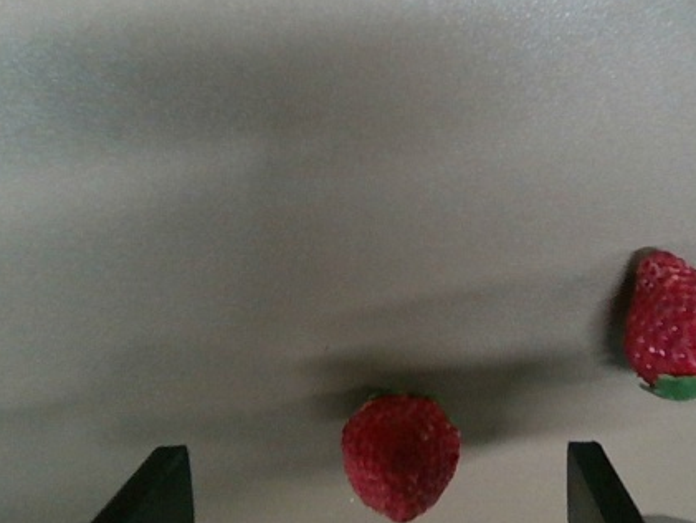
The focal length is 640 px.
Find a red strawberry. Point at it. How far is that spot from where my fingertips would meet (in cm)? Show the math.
Where the fingertips would meet: pixel (380, 454), depth ~ 16.4 cm
Red strawberry: pixel (402, 441), depth ~ 16.3 cm
Forward = object depth - fingertip depth = 16.3 - 16.4 = -0.1 cm
Right of the fingertips ~ 0.6 cm
Down from the fingertips ~ -0.4 cm
Total distance = sqrt(forward**2 + right**2 + down**2) = sqrt((-0.1)**2 + 0.6**2 + (-0.4)**2) = 0.7 cm
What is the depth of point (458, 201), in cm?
16.5
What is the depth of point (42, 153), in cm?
15.7
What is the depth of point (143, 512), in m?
0.124
